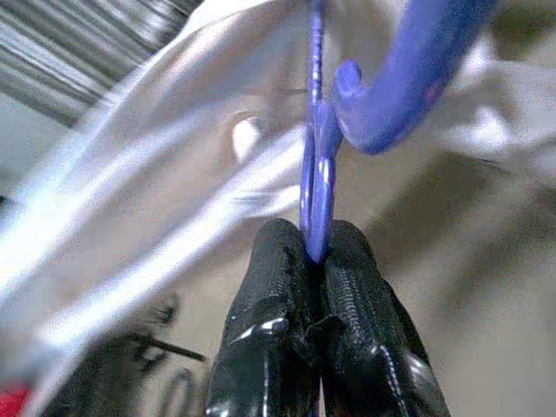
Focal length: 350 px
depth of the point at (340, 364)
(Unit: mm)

58 mm.

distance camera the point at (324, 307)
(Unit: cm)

6.6 cm.

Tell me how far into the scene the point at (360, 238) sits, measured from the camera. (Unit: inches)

3.1 in.

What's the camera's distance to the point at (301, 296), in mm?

63 mm.

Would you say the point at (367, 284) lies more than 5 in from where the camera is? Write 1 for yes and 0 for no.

0

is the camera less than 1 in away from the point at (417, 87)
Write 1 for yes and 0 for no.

0

